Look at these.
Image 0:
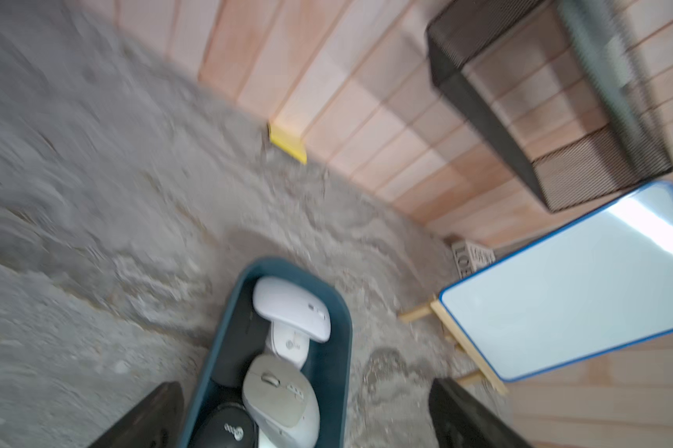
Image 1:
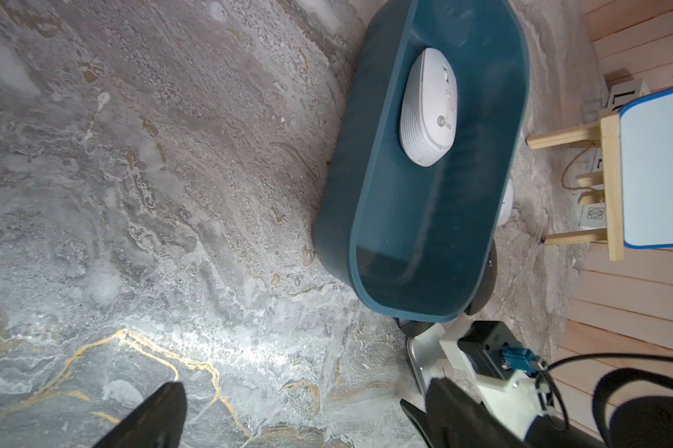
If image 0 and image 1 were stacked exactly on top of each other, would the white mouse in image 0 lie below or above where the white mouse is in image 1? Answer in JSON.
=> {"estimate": "below"}
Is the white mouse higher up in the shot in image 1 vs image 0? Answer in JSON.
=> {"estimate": "yes"}
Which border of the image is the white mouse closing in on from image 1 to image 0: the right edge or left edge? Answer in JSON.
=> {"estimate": "left edge"}
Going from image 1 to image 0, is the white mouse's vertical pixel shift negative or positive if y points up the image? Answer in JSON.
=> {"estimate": "negative"}
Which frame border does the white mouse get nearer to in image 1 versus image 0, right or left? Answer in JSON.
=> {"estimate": "right"}
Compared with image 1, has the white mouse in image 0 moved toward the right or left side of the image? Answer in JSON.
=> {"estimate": "left"}
